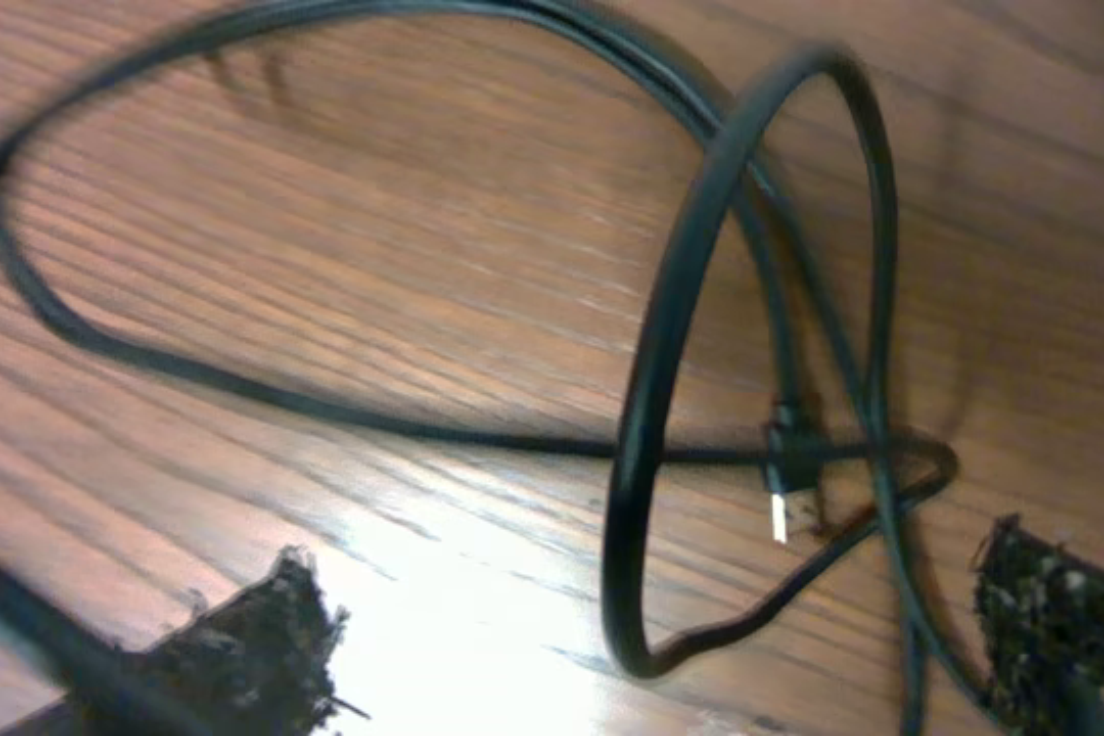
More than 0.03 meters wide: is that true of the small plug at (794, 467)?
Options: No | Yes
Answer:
No
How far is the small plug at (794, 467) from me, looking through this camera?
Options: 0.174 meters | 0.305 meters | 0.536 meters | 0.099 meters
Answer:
0.174 meters
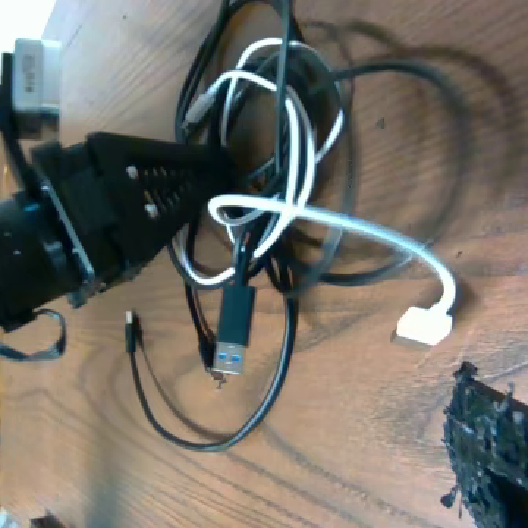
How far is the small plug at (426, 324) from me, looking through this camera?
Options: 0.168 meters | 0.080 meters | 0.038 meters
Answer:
0.168 meters
